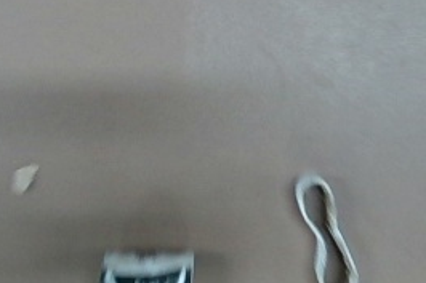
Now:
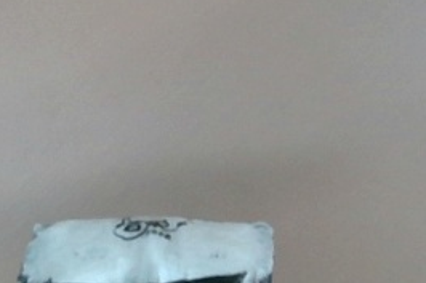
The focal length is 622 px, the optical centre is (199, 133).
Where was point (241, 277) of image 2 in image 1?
moved
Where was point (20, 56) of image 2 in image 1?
out of view
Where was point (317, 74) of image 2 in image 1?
out of view
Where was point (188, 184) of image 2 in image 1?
out of view
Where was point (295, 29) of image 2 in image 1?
out of view
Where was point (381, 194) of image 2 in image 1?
out of view
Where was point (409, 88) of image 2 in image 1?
out of view
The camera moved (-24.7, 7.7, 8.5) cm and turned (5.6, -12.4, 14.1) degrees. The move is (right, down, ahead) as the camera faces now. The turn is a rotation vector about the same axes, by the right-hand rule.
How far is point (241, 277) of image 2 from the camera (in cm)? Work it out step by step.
Same point in image 1: it moved, so can't triangulate
Depth by eye ≈ 10.6 cm
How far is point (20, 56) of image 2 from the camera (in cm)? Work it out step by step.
Same point in image 1: out of view, so can't triangulate
Depth by eye ≈ 38.5 cm
